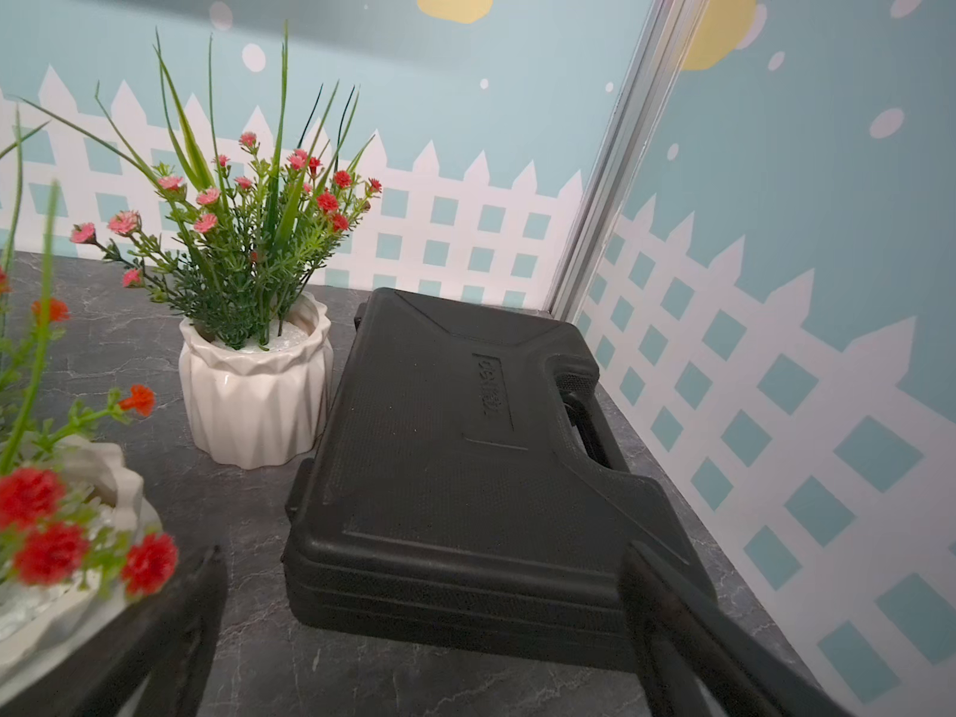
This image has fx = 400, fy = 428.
How far to the left or right of where the gripper is pointing is the red-blossomed pot located at (255, 397)?

Left: 0.096 m

how far do I still have to push forward to be even with the red-blossomed pot located at (255, 397)

0.126 m

